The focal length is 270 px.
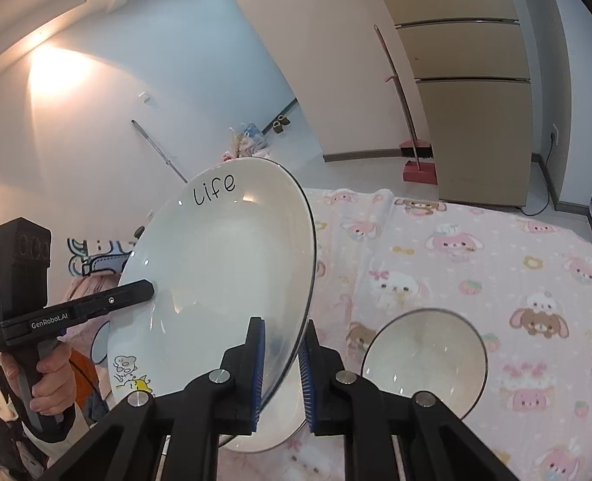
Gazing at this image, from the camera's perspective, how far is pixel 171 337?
0.175 m

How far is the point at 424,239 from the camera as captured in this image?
0.379 metres

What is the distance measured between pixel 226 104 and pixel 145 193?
1394 millimetres

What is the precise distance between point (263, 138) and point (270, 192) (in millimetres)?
2974

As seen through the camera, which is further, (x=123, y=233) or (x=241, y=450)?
(x=123, y=233)

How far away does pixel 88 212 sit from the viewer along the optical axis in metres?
1.647

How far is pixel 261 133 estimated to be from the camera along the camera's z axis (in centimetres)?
291.5

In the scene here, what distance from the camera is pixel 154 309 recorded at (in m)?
0.197

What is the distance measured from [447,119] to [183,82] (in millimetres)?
2444

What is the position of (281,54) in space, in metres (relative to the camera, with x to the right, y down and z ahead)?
(-0.067, -1.245, 1.450)

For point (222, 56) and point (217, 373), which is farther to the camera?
point (222, 56)

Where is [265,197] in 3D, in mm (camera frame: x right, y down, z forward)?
(-19, -27, 164)

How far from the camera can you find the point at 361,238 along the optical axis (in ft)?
1.432

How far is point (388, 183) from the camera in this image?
5.242ft

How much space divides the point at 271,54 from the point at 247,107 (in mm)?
1523

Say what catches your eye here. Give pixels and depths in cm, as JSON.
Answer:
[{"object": "white bowl", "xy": [424, 362], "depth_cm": 21.5}]

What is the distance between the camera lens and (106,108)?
1.636 meters

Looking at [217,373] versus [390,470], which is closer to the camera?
[390,470]
